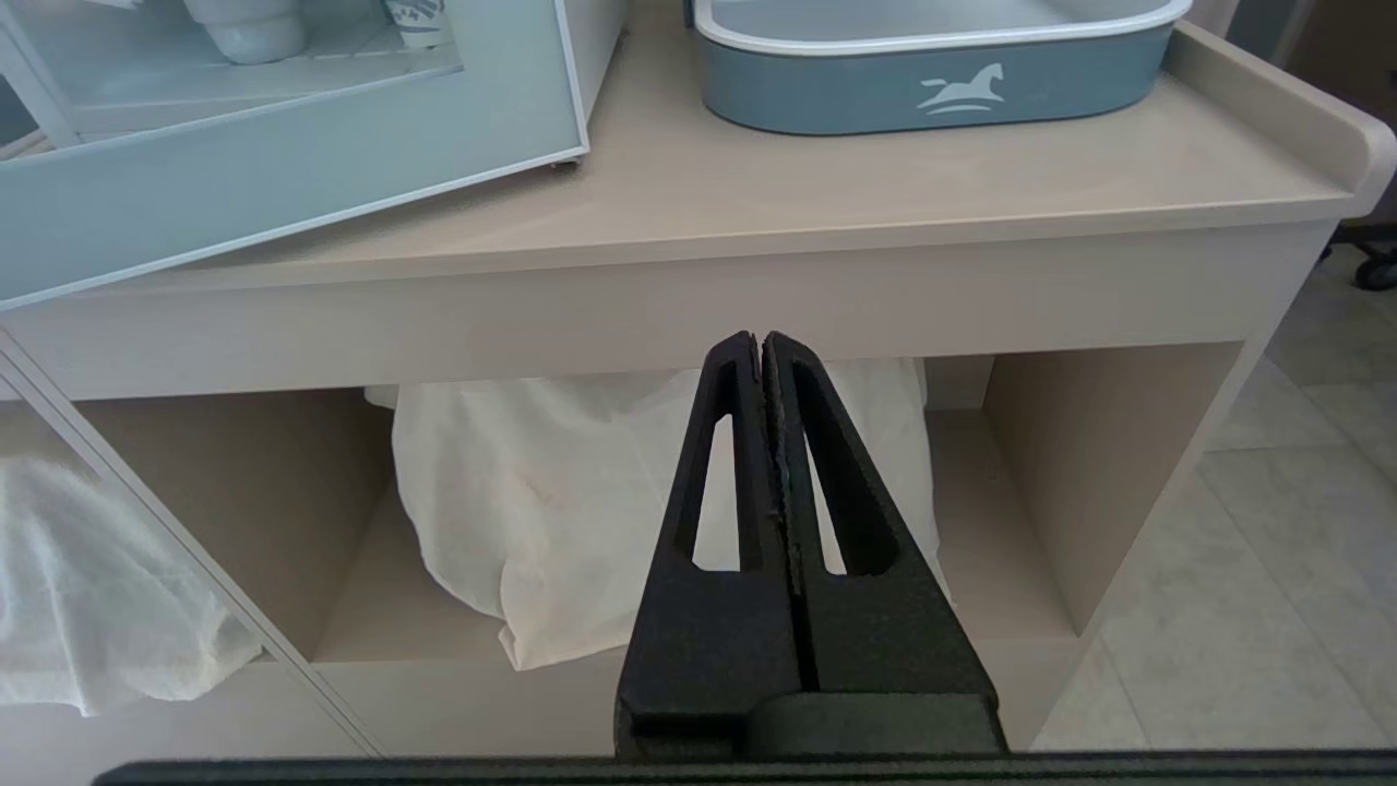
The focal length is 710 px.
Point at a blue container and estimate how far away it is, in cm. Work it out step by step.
Position in the image: (822, 67)
Endpoints: (704, 67), (1159, 67)
Size in the image = 1159 - 704 = 455 px
Actual size ≈ 31.2 cm
Depth = focal length × actual size / size in the image = 710 × 31.2 / 455 = 48.7 cm
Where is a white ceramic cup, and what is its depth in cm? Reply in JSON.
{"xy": [259, 36], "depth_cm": 49.9}
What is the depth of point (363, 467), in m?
0.896
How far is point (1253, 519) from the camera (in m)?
1.298
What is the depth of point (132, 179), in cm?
36.5
